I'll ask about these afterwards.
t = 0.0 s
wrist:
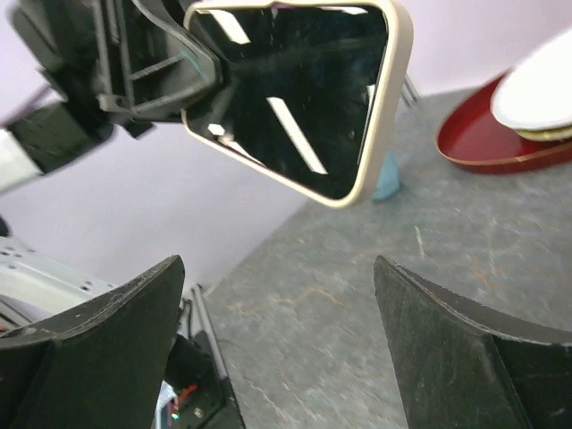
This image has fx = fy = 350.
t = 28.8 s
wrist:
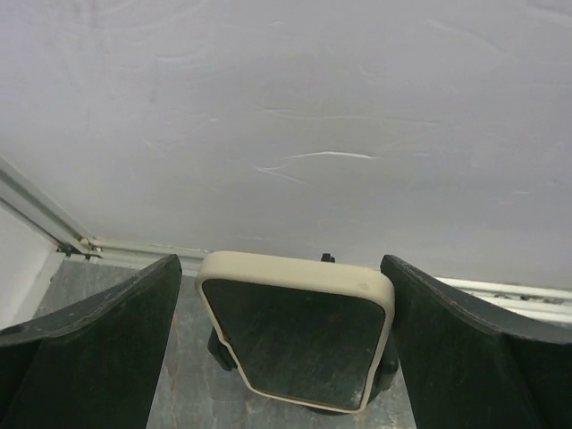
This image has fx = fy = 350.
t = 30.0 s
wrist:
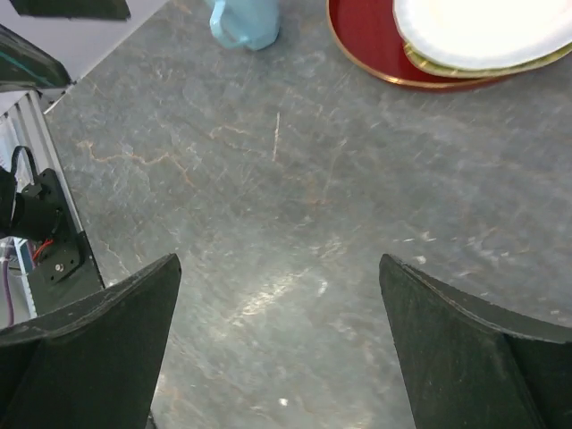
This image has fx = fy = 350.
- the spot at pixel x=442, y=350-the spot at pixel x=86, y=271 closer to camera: the spot at pixel x=442, y=350
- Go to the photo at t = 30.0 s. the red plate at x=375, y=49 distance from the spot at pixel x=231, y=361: 41cm
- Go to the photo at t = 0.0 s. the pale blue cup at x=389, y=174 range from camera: 57cm
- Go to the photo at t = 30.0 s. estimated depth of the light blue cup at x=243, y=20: 44cm
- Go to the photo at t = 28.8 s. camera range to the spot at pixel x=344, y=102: 23cm
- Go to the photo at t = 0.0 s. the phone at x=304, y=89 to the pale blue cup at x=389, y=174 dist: 45cm
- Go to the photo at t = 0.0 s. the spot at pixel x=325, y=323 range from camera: 45cm
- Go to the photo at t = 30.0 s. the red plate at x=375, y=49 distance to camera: 43cm
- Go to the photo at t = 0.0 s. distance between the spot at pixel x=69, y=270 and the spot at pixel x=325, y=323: 35cm
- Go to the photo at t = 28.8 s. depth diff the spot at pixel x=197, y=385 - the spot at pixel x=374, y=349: 19cm
